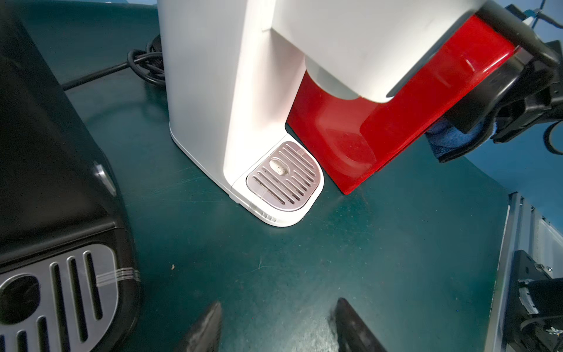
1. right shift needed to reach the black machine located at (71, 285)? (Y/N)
N
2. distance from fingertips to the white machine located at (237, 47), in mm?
132mm
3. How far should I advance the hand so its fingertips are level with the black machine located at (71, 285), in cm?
2.8cm
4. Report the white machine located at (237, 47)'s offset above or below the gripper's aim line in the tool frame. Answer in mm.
102mm up
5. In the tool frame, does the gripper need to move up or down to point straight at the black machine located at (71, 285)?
down
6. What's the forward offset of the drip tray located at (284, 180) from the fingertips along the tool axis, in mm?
141mm
